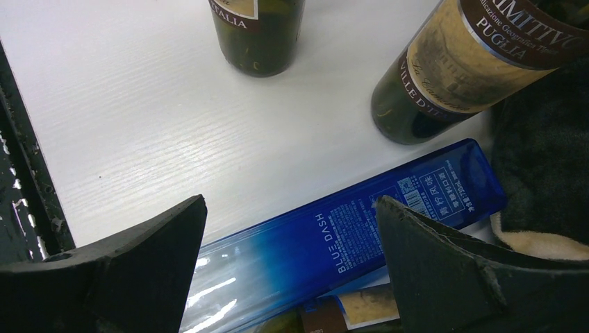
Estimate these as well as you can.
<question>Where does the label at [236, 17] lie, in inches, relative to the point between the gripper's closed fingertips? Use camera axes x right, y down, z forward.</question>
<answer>(-1.5, -4.8, 2.3)</answer>
